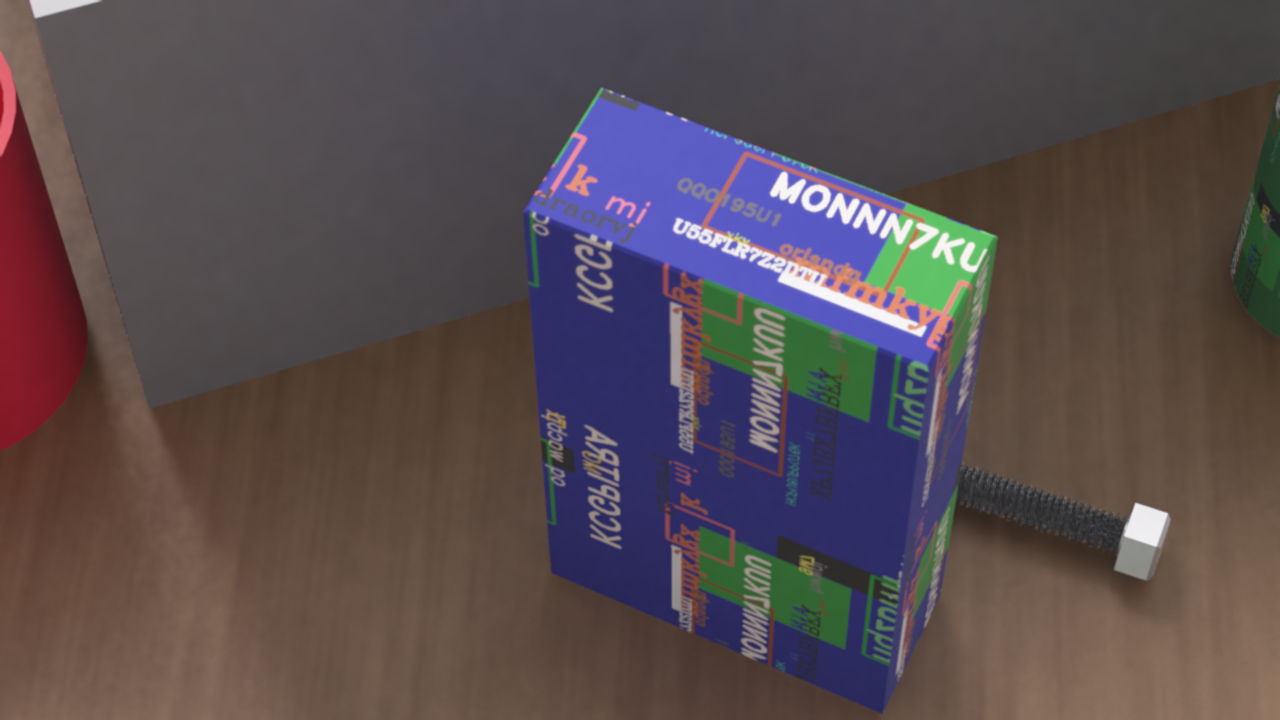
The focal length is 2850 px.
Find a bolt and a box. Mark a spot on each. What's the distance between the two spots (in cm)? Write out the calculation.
Bolt: pixel (1057, 515), depth ≈ 76.7 cm
Box: pixel (751, 392), depth ≈ 65.0 cm
Gap across the image ≈ 9.3 cm
Depth gap = 76.7 - 65.0 = 11.7 cm
Distance = √(gap across the image² + depth gap²) = √(9.3² + 11.7²) = 14.9 cm
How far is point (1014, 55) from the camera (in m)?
0.807
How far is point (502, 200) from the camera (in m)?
0.781
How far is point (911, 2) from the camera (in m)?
0.771
